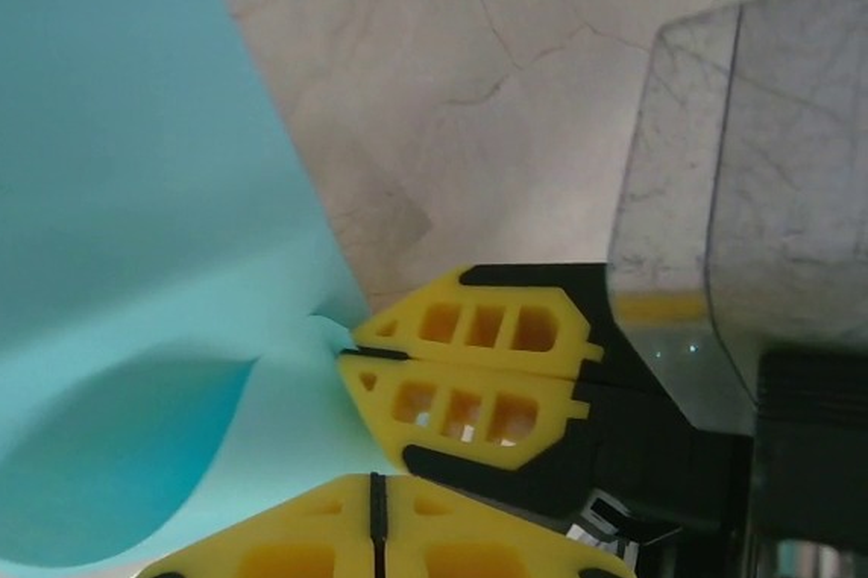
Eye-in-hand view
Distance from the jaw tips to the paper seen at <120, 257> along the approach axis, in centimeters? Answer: ~3.6 centimeters
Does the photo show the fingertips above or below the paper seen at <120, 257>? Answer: below
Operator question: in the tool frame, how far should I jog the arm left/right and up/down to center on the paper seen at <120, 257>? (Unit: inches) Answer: 1.9 inches to the left / 1.1 inches up
